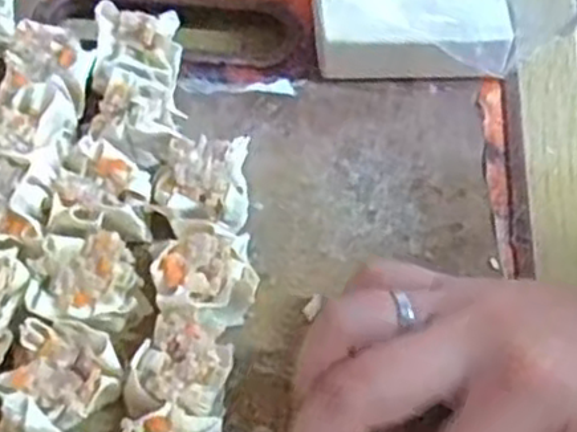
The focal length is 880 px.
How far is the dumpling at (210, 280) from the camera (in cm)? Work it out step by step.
Opposite edges: (151, 280), (258, 280)
Actual size ≈ 3.8 cm
Size in the image = 258 − 151 = 107 px
Depth = focal length × actual size ÷ size in the image = 880 × 3.8 ÷ 107 = 31.3 cm
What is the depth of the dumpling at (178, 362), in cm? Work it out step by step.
Opposite edges: (130, 362), (233, 362)
Actual size ≈ 3.4 cm
Size in the image = 233 − 130 = 103 px
Depth = focal length × actual size ÷ size in the image = 880 × 3.4 ÷ 103 = 29.0 cm
